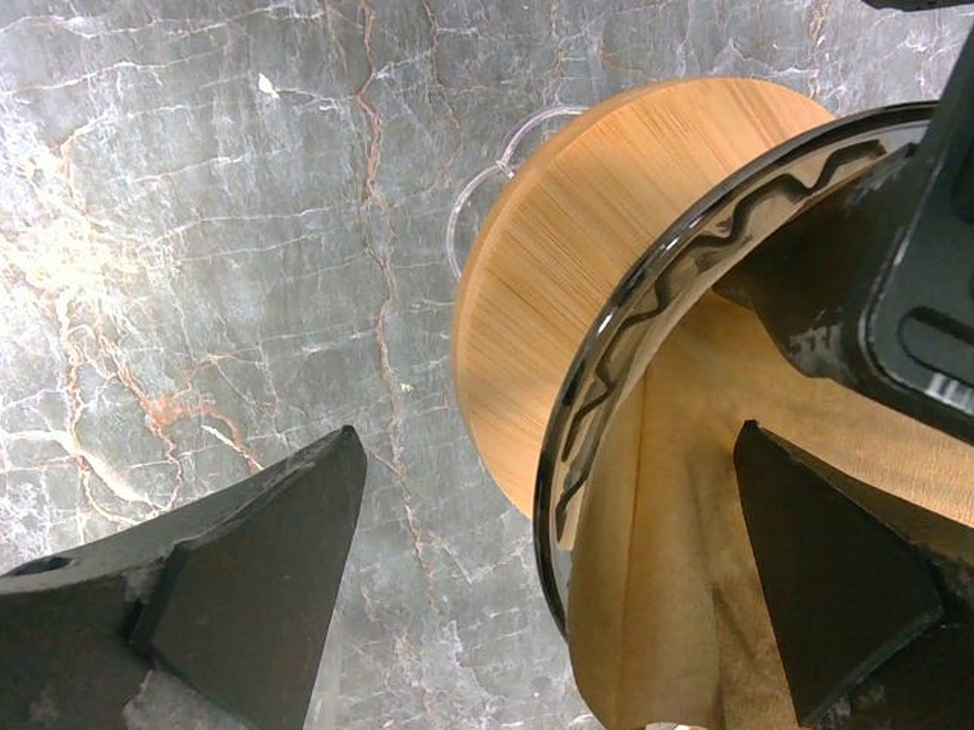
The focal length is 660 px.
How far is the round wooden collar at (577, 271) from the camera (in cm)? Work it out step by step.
Physical span ≈ 9.1 cm
Opposite edges: (465, 419), (725, 78)
Span in the image = √((725 − 465)² + (419 − 78)²) = 429 px
Depth = focal length × physical span ÷ span in the image = 660 × 9.1 ÷ 429 = 14.0 cm
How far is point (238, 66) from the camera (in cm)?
18.0
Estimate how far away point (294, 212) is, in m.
0.201
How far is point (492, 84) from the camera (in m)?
0.209
